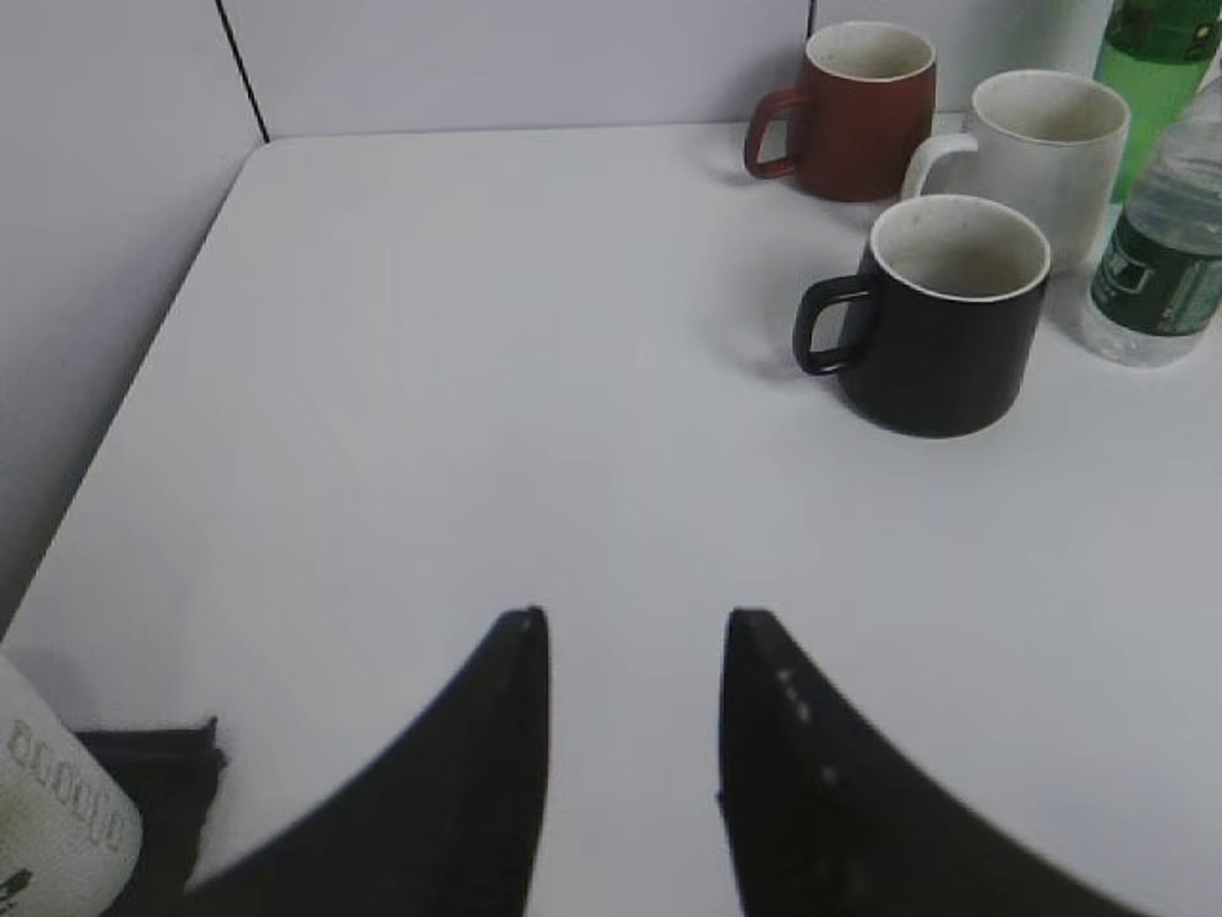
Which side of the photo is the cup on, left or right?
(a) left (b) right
(b) right

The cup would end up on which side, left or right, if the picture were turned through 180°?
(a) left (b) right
(a) left

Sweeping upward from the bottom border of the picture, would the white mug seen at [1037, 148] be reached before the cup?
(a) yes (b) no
(b) no

